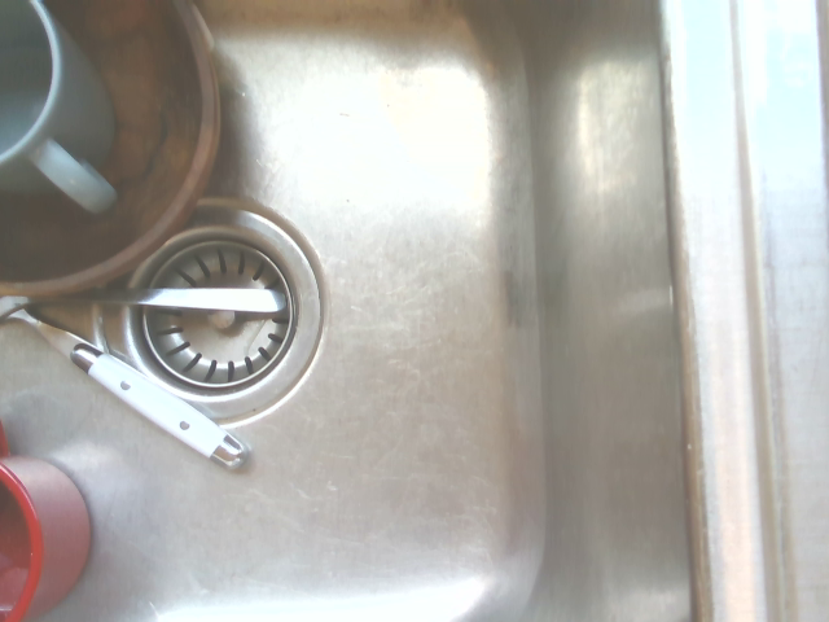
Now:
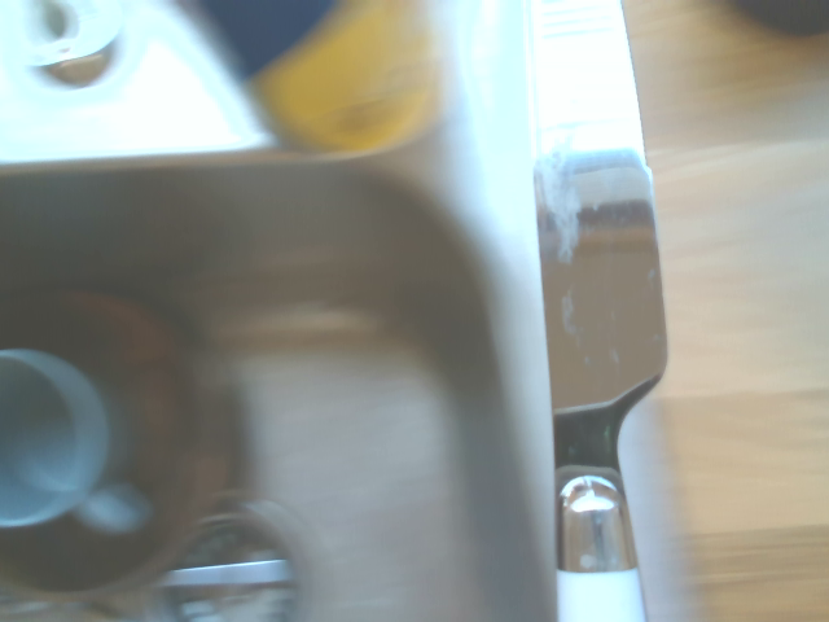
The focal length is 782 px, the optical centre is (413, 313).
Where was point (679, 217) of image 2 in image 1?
out of view
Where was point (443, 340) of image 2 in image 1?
[523, 19]
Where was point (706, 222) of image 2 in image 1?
out of view
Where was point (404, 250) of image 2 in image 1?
out of view
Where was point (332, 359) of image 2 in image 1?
[383, 42]
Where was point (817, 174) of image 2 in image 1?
out of view
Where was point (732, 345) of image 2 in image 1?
out of view
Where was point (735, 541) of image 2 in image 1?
out of view
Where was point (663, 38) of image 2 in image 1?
out of view
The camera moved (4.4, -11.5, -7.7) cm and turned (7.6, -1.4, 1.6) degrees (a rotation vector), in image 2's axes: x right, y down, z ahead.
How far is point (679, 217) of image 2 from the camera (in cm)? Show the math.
Match in image 1: out of view, so can't triangulate
Depth ≈ 51.5 cm
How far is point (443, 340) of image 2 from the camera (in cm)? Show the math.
Match in image 1: (523, 19)
Lens distortion: small
Without the rotation = (523, 19) rotated by (-7.6, 1.4, -1.6) degrees = (531, 129)
Parallax in y = 129 - 340 = -211 px
Pixels from centre = 129 - 313 = -184 px
Depth = (focal length × move down - pixels from centre × move ahead) / parallax = (782 × (-11.5) - (-184) × (-7.7)) / (-211) = (-8993 - 1416.8) / (-211) = -10409.8 / (-211) = 49.3 cm
